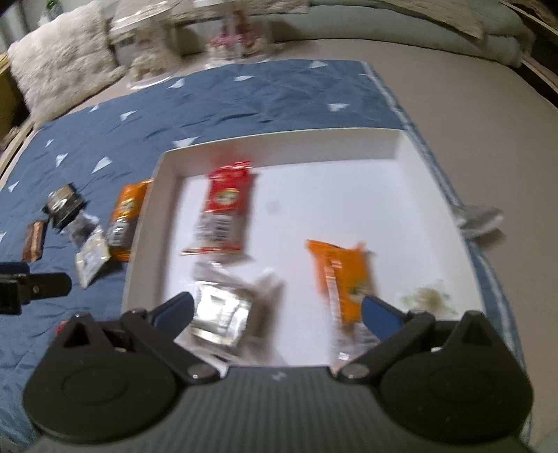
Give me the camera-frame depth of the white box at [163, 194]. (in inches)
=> 11.8 inches
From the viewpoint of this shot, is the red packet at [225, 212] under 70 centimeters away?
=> yes
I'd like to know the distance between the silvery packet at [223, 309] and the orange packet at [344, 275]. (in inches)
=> 4.3 inches
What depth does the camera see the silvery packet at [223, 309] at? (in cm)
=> 20.7 centimeters
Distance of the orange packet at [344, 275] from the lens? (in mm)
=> 220 millimeters
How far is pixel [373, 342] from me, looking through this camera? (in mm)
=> 189 millimeters
